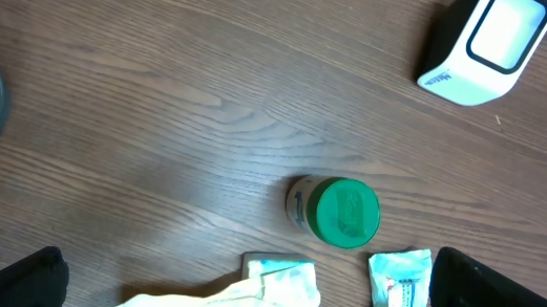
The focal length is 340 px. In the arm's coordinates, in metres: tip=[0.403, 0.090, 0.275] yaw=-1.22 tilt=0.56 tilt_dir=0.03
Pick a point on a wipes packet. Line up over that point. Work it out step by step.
Wipes packet: at (411, 289)
Where the gripper would land: (180, 197)
Offset right in the image ~ 0.047 m
Offset up in the image ~ -0.003 m
Image right, in the arm's axes = (cos(yaw), sin(yaw)) = (cos(-1.22), sin(-1.22)) = (0.344, -0.939)
Image up, in the arm's axes = (-sin(yaw), cos(yaw)) = (0.939, 0.344)
Move = offset right * image right + offset up * image up = 0.047 * (0.344, -0.939) + (-0.003) * (0.939, 0.344) = (0.013, -0.045) m
New position = tip + move = (0.403, 0.090) + (0.013, -0.045) = (0.416, 0.045) m
Length of the move = sqrt(0.013**2 + (-0.045)**2) = 0.047 m
Lined up before moving (within 0.02 m)? 0.047 >= 0.02, so no
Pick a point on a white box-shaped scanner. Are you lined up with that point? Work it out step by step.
White box-shaped scanner: at (491, 26)
Where the gripper would land: (180, 197)
Offset right in the image ~ 0.324 m
Offset up in the image ~ 0.189 m
Image right, in the arm's axes = (cos(yaw), sin(yaw)) = (cos(-1.22), sin(-1.22)) = (0.344, -0.939)
Image up, in the arm's axes = (-sin(yaw), cos(yaw)) = (0.939, 0.344)
Move = offset right * image right + offset up * image up = 0.324 * (0.344, -0.939) + 0.189 * (0.939, 0.344) = (0.289, -0.239) m
New position = tip + move = (0.403, 0.090) + (0.289, -0.239) = (0.692, -0.149) m
Length of the move = sqrt(0.289**2 + (-0.239)**2) = 0.375 m
Lined up (within 0.02 m)? 0.375 >= 0.02, so no
